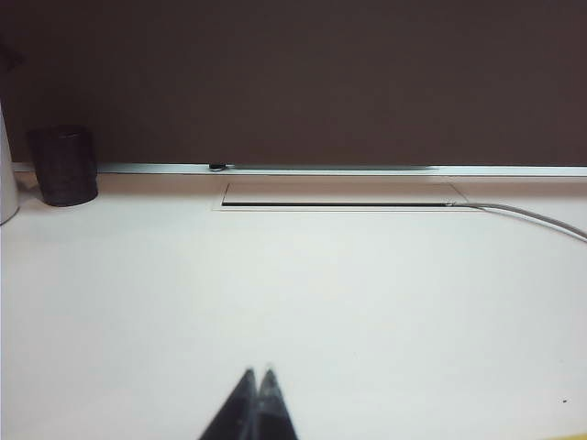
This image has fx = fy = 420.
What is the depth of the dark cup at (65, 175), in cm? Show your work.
Actual span ≈ 11.7 cm
Edges: (57, 125), (70, 204)
Span in the image = √((70 − 57)² + (204 − 125)²) = 80 px
Depth = focal length × actual span ÷ span in the image = 420 × 11.7 ÷ 80 = 61.4 cm
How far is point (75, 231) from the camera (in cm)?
53.2
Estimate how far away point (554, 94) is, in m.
0.672
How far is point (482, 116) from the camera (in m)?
0.689
